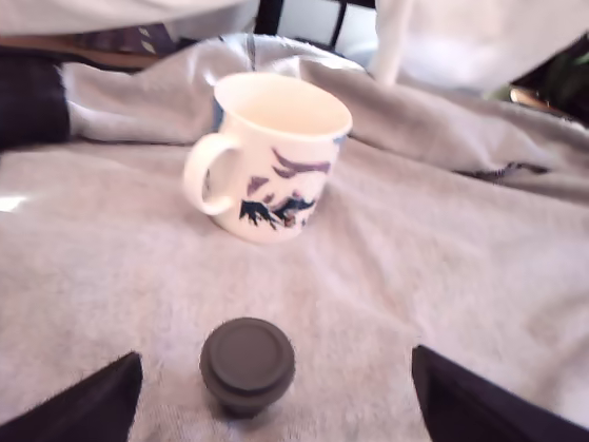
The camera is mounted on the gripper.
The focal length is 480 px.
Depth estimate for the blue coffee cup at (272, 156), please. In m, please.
0.255m, roughly.
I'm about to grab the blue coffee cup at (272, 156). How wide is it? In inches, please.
Just about 2.8in.
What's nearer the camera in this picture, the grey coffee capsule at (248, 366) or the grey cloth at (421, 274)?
I'd say the grey coffee capsule.
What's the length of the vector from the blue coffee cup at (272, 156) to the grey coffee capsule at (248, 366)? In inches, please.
That's roughly 4.8in.
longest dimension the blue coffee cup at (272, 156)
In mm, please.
It's about 104mm long.
